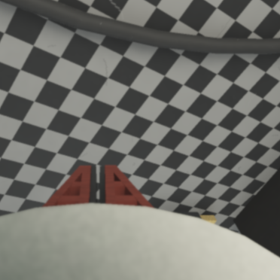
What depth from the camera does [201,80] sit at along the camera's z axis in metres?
0.181

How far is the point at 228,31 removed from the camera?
0.546 ft

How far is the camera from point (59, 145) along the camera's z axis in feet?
0.591

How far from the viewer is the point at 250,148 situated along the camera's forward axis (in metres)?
0.228

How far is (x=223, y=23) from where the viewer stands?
163 mm

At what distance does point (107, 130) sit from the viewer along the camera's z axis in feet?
0.602

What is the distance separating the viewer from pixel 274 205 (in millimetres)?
249

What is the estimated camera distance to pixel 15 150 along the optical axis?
174 millimetres

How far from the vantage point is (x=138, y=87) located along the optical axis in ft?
0.564
